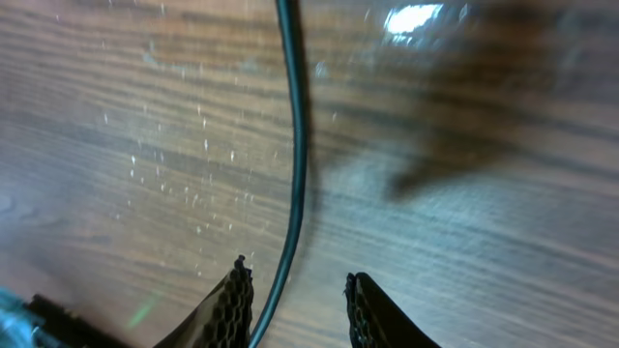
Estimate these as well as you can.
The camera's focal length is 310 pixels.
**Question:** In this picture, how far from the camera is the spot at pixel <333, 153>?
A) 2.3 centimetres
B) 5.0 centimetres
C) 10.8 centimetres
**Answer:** C

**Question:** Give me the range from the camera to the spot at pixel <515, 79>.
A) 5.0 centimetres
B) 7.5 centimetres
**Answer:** B

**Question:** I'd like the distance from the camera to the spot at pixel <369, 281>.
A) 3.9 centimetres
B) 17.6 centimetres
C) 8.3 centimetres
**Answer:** C

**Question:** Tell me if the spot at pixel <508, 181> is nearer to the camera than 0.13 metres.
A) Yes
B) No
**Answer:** A

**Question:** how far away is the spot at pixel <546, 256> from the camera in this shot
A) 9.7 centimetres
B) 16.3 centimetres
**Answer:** A

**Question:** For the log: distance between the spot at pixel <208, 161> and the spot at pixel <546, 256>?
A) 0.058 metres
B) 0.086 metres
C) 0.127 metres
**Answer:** C

